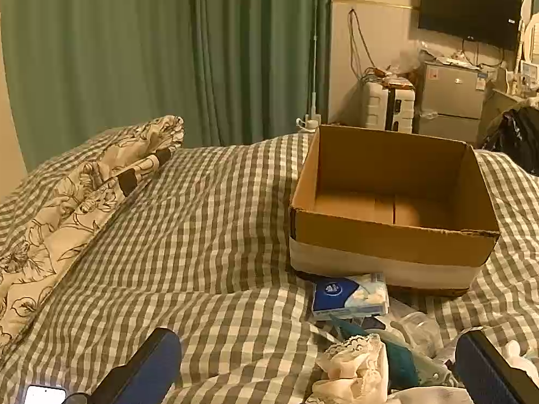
[request] What distance is the cardboard box @ [398, 204] from the camera at? I need it in meters. A rough figure will do.
[reply] 0.48
[request] Straight-line distance, the cardboard box @ [398, 204] to the blue-and-white tissue pack @ [362, 295]? I need it in meters. A rough figure will do.
[reply] 0.21
[request] please estimate depth for the blue-and-white tissue pack
I need it in meters. A rough figure will do.
[reply] 0.31
[request] What does the blue-and-white tissue pack measure lengthwise? I need it in meters. A rough figure will do.
[reply] 0.07
